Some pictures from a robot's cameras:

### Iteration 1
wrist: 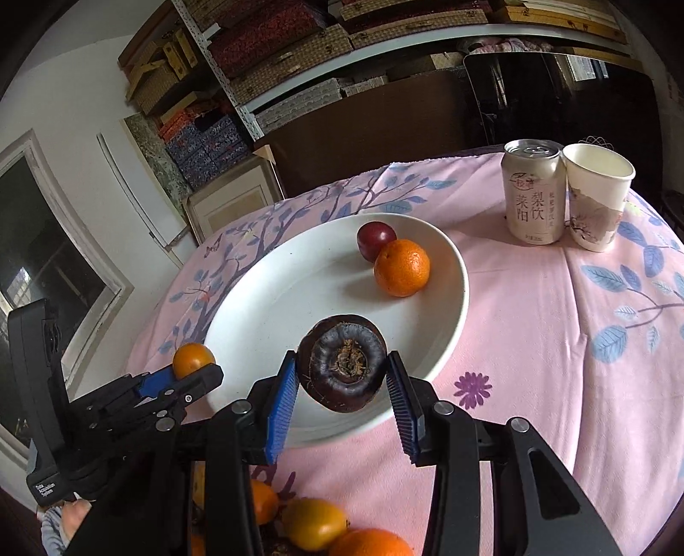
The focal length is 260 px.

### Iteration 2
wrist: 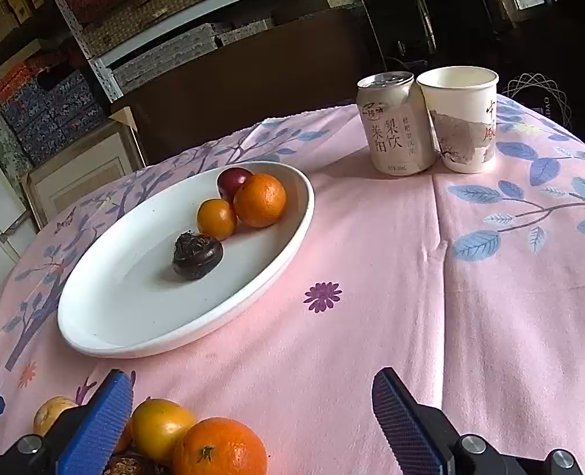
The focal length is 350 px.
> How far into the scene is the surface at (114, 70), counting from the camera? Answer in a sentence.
That's 107.6 cm.
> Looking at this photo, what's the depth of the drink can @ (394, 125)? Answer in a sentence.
I'd estimate 29.1 cm.
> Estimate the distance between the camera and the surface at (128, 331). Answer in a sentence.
The camera is 25.6 cm from the surface at (128, 331).
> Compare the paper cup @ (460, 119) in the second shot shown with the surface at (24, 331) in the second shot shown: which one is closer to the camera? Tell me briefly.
the paper cup @ (460, 119) in the second shot shown
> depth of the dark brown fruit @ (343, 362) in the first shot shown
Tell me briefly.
10.9 cm from the camera.
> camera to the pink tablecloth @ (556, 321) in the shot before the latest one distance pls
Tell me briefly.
About 14.7 cm from the camera.
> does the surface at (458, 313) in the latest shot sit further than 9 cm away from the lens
yep
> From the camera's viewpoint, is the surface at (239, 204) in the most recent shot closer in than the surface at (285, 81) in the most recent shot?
yep
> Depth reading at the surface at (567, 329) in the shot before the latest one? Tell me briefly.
13.8 cm.
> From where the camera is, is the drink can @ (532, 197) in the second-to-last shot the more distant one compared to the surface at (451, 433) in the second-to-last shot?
yep
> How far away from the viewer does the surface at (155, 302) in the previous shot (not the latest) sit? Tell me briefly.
Looks like 113.2 cm.
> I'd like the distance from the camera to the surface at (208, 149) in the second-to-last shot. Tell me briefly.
About 112.5 cm from the camera.
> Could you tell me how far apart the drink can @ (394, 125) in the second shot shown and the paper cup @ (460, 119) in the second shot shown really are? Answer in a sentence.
I get 5.9 cm.
